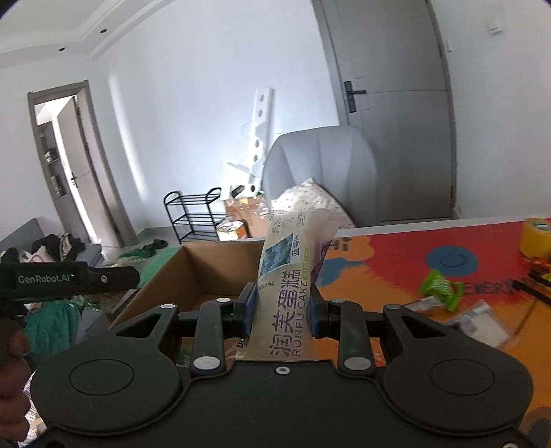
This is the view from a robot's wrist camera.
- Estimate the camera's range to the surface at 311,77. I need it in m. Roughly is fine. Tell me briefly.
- About 1.6 m.
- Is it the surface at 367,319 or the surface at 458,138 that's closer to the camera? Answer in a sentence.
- The surface at 367,319 is nearer.
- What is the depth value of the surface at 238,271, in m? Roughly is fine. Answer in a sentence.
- The surface at 238,271 sits about 0.4 m away.
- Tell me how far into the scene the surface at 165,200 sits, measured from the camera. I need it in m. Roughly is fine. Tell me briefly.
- Approximately 2.3 m.
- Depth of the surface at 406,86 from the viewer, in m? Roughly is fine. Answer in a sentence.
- The surface at 406,86 sits about 1.5 m away.
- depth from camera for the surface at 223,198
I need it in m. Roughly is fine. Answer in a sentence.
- It's roughly 1.9 m from the lens.
